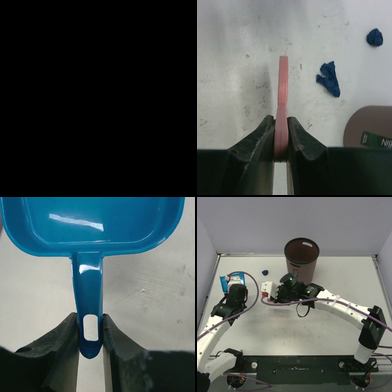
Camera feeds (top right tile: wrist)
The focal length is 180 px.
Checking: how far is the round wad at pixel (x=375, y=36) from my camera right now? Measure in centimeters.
41.3
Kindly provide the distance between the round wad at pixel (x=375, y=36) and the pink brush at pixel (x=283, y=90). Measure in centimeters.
35.4
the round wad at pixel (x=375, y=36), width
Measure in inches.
1.6
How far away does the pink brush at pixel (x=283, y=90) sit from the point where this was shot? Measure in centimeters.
16.9
